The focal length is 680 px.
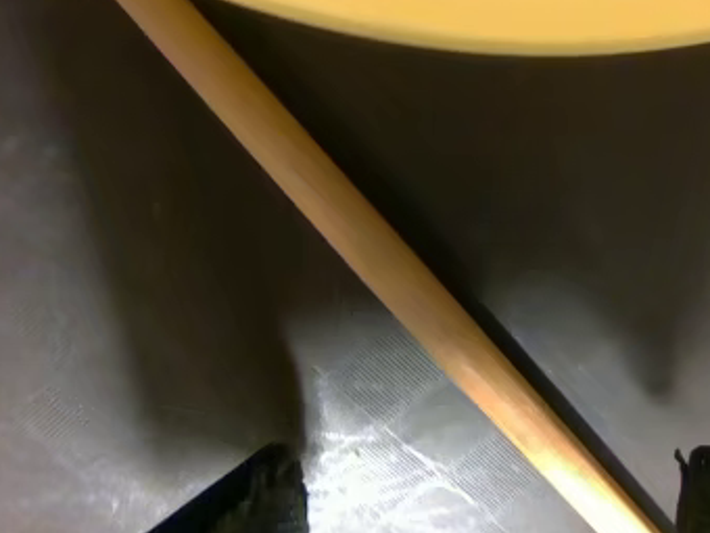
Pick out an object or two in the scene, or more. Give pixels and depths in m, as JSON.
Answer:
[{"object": "chopstick", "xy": [406, 289], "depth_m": 0.095}]

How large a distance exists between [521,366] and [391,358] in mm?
20

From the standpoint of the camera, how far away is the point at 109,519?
4.42 inches

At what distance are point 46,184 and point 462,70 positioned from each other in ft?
0.179

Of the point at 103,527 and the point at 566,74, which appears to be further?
the point at 103,527

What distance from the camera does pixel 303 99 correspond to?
0.292ft

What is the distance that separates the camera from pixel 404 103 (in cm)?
8.8

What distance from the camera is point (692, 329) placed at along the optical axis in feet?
0.323

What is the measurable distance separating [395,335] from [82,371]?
0.143 feet

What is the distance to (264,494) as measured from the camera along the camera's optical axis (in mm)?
88

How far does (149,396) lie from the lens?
105mm

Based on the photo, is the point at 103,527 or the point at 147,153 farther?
the point at 103,527

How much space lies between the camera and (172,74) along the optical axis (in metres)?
0.087

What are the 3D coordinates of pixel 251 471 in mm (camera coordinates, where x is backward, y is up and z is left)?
(-88, -25, 12)

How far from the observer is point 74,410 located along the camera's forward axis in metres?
0.106

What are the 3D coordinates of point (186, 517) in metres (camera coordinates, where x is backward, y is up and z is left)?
(-0.077, -0.026, 0.017)

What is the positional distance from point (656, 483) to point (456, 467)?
0.115ft
